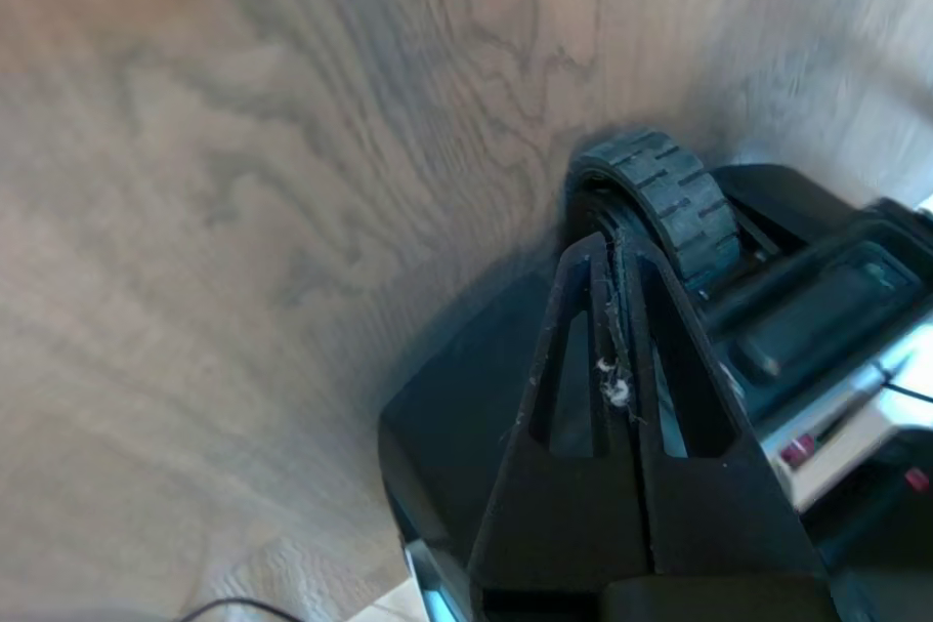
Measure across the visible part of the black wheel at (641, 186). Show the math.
Real size ≈ 12.3 cm
Edge pixels: (585, 151), (739, 249)
Size in the image = sqrt((739 - 585)^2 + (249 - 151)^2) = 183 px
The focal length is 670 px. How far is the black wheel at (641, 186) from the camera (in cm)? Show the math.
Depth = focal length * real size / size in the image = 670 * 12.3 / 183 = 45.0 cm
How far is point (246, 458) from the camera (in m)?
0.525
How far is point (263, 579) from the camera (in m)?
0.690
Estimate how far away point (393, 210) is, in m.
0.425
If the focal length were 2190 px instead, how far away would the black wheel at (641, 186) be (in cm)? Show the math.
Depth = focal length * real size / size in the image = 2190 * 12.3 / 183 = 147.2 cm
